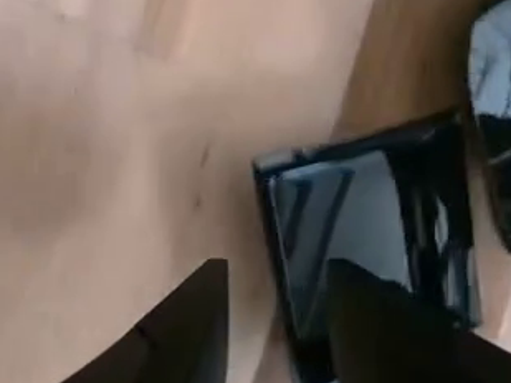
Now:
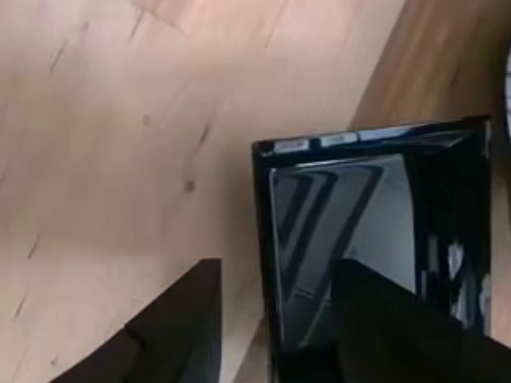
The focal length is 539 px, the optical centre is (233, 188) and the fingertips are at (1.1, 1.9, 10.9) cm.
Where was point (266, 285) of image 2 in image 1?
[278, 282]
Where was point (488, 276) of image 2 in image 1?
[472, 252]
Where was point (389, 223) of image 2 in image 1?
[379, 214]
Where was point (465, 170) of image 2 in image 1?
[441, 158]
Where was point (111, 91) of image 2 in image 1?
[120, 127]
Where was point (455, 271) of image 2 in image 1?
[442, 250]
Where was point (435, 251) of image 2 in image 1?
[423, 234]
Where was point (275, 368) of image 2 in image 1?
[292, 354]
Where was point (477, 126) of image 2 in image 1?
[447, 119]
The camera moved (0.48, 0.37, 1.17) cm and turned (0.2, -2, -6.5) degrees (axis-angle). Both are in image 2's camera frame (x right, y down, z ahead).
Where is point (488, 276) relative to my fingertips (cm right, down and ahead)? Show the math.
In image 1: (472, 252)
Lens distortion: small
Corrected for the turn = (472, 252) rotated by (-0.2, 2, 6.5) degrees = (486, 283)
Disparity in y = 283 - 276 = 7 px, too small to triangulate
Depth ~ 13.3 cm
Right of the camera = (x - centre x) * depth / focal length = (488 - 233) * 13.3 / 539 = 6.3 cm
Down from the camera = (y - centre y) * depth / focal length = (276 - 188) * 13.3 / 539 = 2.2 cm
From the fingertips = (right, down, depth) - fingertips = (6.3, 2.2, 13.3) - (1.1, 1.9, 10.9) = (5.2, 0.3, 2.4) cm
Is that point where the fingertips would close? no
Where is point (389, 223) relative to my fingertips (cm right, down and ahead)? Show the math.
In image 1: (379, 214)
Lens distortion: small
Corrected for the turn = (379, 214) rotated by (-0.2, 2, 6.5) degrees = (395, 234)
Disparity in y = 234 - 223 = 11 px
Pixels from centre = 234 - 188 = 46 px
Depth = (focal length * move down - pixels from centre * move ahead) / disparity = (539 * 0.37 - 46 * 1.17) / 11 = (199.43 - 53.82) / 11 = 145.61 / 11 = 13.2 cm
Right of the camera = (x - centre x) * depth / focal length = (389 - 233) * 13.2 / 539 = 3.8 cm
Down from the camera = (y - centre y) * depth / focal length = (223 - 188) * 13.2 / 539 = 0.9 cm
From the fingertips = (right, down, depth) - fingertips = (3.8, 0.9, 13.2) - (1.1, 1.9, 10.9) = (2.7, -1.0, 2.3) cm
Is that point where the fingertips would close? no
